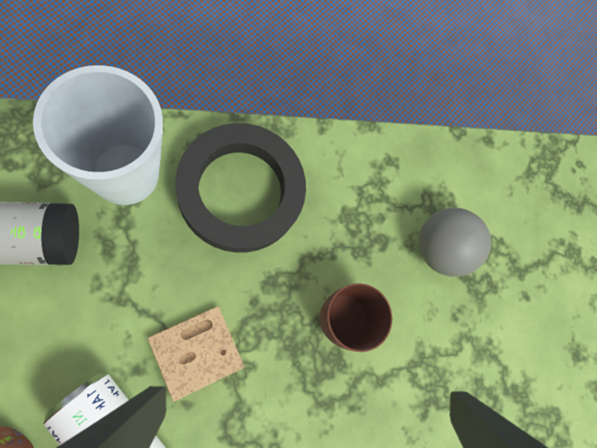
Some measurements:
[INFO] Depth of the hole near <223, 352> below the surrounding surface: 4 millimetres
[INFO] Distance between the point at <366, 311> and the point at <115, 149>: 267 millimetres
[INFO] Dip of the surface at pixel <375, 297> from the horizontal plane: 87 degrees
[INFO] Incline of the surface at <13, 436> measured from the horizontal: 90 degrees
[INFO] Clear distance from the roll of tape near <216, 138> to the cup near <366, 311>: 66 millimetres
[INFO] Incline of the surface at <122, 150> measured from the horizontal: 0 degrees
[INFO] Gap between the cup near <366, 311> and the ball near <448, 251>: 61 millimetres
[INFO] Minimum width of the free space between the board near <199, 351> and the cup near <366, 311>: 73 millimetres
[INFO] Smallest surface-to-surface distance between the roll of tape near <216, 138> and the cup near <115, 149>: 14 millimetres
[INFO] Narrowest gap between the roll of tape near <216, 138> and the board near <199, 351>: 49 millimetres
